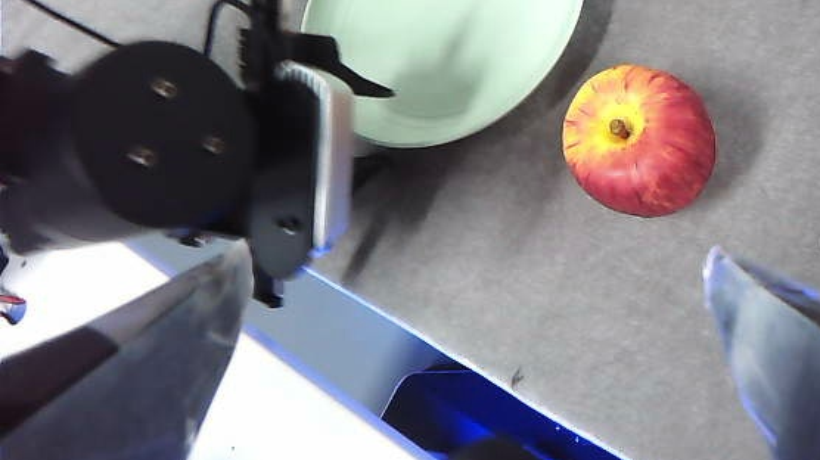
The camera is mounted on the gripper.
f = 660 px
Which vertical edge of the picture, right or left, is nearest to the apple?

right

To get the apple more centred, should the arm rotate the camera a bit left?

no

